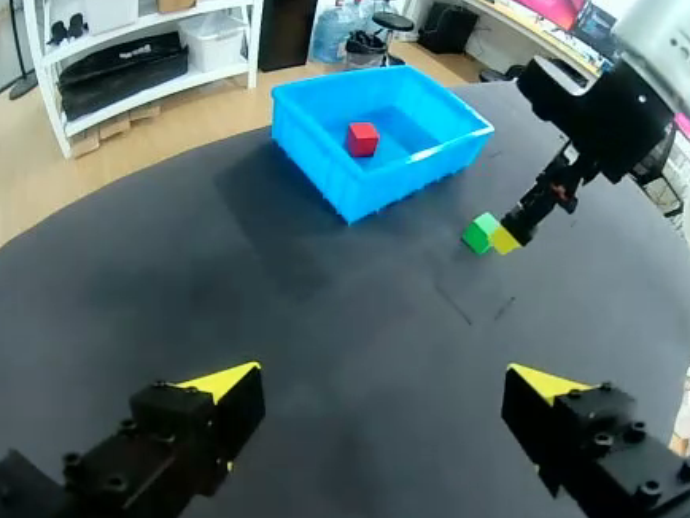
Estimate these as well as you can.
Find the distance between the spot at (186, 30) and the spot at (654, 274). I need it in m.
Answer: 2.04 metres
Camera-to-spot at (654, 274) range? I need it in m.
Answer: 0.40 metres
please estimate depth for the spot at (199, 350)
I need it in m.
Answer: 0.24 metres
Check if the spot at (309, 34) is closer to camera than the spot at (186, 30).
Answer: No
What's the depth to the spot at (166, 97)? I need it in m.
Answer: 1.51 metres
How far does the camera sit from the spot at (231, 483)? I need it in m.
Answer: 0.19 metres
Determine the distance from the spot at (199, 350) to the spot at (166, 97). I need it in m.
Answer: 1.82 metres
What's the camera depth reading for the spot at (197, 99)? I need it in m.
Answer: 1.54 metres
